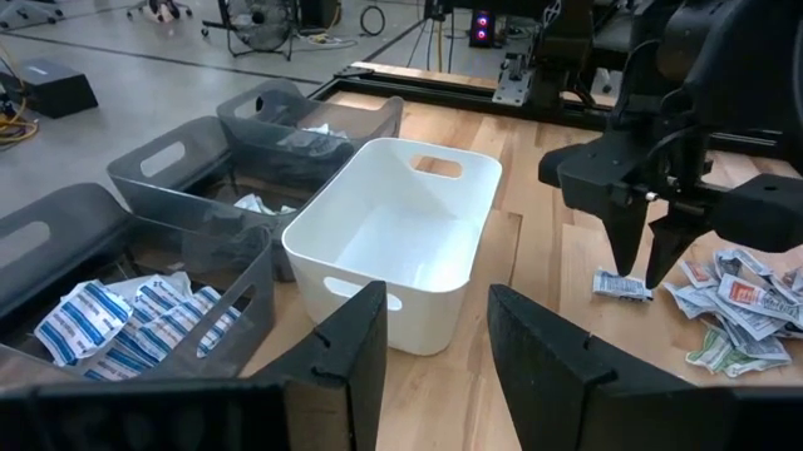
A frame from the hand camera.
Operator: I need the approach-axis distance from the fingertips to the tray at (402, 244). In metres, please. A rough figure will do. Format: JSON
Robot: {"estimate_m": 0.28}
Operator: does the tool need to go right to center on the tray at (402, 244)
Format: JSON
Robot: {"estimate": false}
